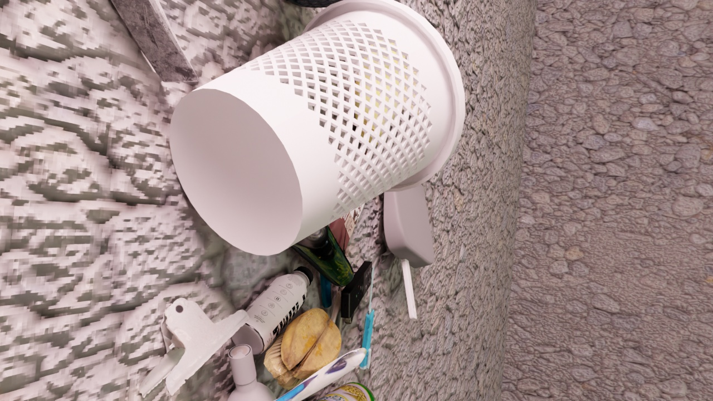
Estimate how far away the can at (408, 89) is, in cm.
76.2
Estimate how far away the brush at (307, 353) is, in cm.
54.3
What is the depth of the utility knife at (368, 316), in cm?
77.4
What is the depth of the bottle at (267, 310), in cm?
52.9
